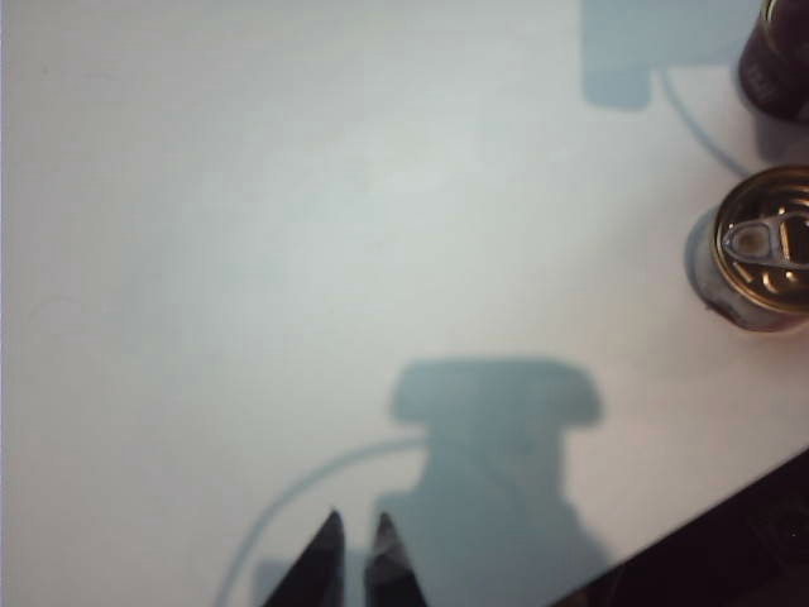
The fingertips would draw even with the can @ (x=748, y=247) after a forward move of 122 mm.
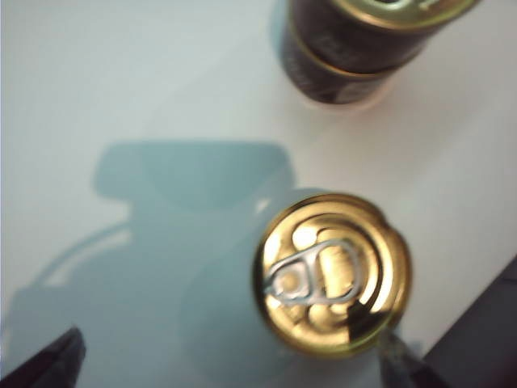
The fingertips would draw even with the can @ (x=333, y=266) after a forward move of 33 mm.
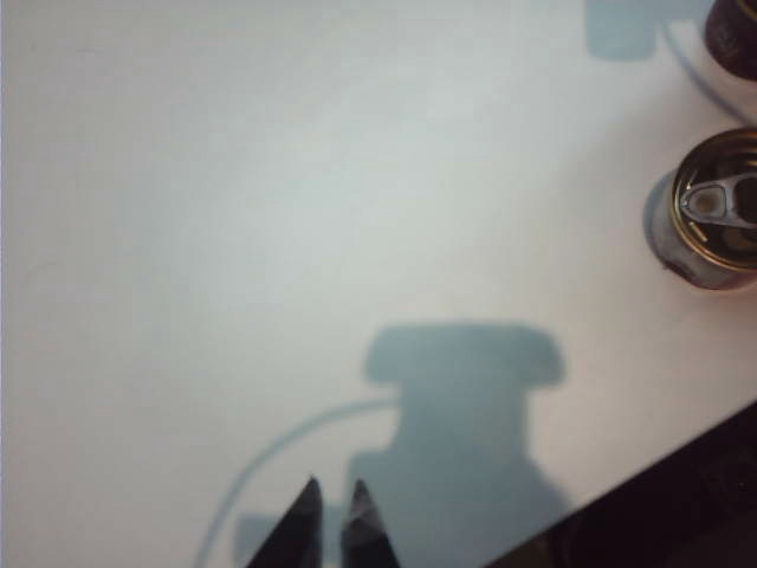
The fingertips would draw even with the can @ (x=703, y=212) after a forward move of 121 mm.
